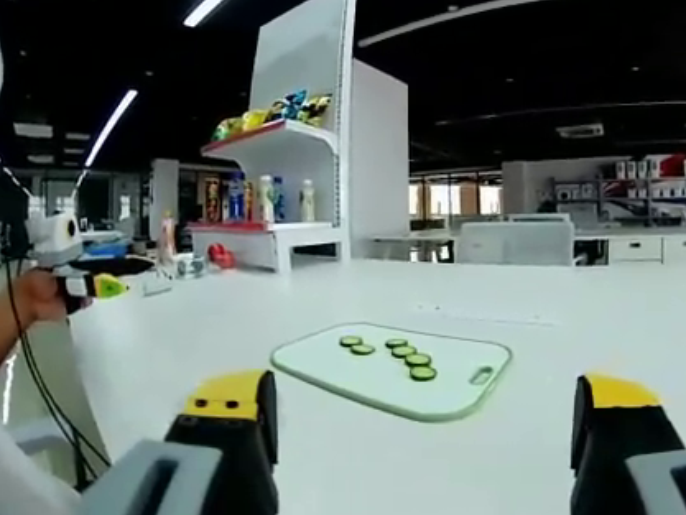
Find the distance between the cutting board at (459,390) and the camera. [millimeters] -> 331 mm.
Verify: the white worktop at (672,359) has smaller depth from the camera than the surface at (655,275). -> yes
Between the surface at (191,300) and the surface at (374,153), which is further from where the shot was taken? -> Farther: the surface at (374,153)
Where along the depth axis is the surface at (644,305), counting from the camera in millimeters? -> The camera is 462 mm from the surface at (644,305).
which is deeper the surface at (390,311) or the surface at (609,190) -> The surface at (609,190) is the more distant one.
What distance separates the surface at (527,175) from the camera in millimeters? -> That's 5105 mm.
